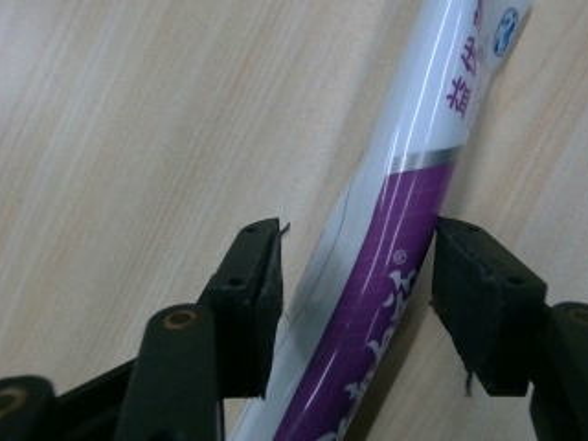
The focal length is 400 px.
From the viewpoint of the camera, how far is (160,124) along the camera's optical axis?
0.486ft

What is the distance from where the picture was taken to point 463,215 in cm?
11.9

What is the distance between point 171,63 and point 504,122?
0.116 metres

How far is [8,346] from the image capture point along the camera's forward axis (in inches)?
6.26

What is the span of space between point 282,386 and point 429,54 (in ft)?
0.294

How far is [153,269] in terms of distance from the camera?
0.477ft

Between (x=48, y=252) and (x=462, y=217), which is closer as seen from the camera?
(x=462, y=217)

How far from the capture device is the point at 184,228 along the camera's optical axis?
143 mm

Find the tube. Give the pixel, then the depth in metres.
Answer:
(388, 228), 0.100 metres

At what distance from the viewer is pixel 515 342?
6.6 centimetres

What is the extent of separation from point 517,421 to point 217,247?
4.25 inches

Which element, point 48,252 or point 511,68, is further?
point 48,252

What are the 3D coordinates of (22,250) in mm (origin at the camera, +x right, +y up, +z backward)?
(-103, -12, -160)

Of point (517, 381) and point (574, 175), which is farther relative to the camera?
point (574, 175)

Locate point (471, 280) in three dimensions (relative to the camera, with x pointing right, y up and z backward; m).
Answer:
(0.034, -0.012, -0.075)

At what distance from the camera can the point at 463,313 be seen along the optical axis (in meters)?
0.078

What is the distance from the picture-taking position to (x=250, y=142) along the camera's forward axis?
0.139 metres

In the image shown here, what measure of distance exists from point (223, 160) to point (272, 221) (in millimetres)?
51
